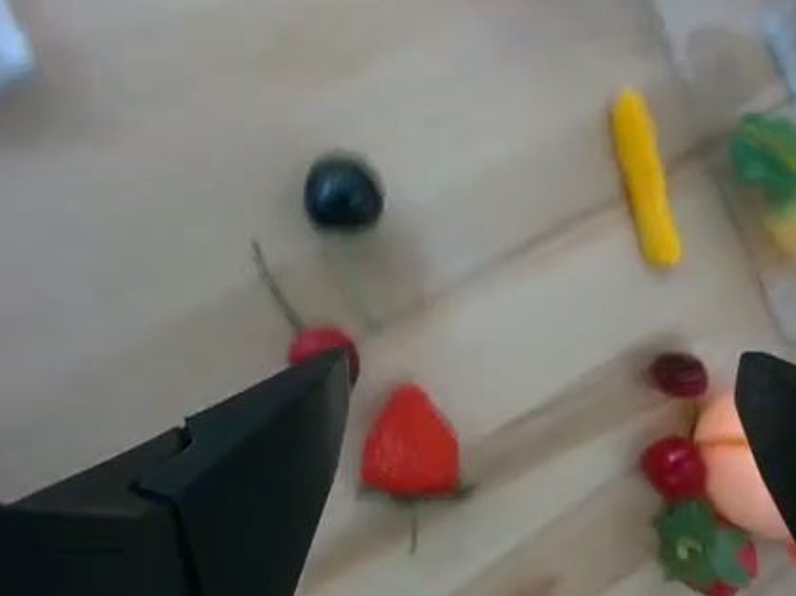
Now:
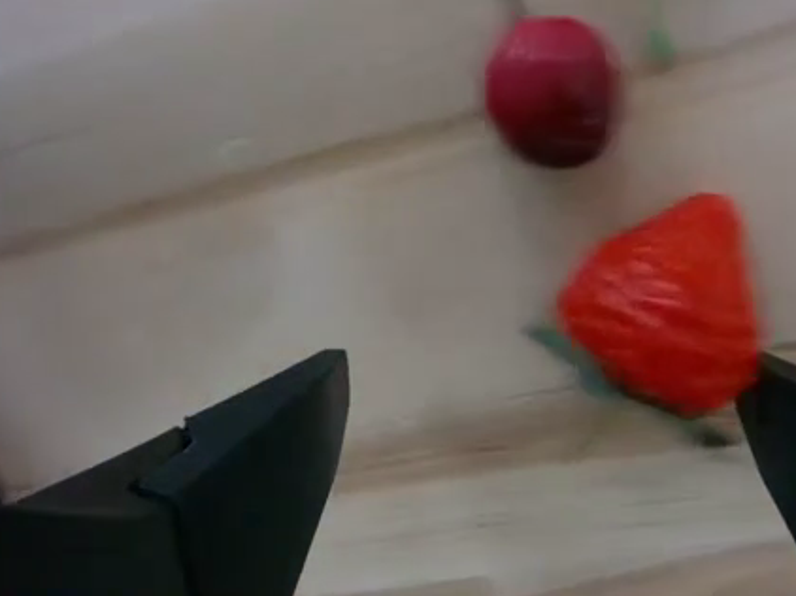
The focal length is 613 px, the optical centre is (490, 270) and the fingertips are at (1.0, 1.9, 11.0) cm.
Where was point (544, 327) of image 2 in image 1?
[361, 483]
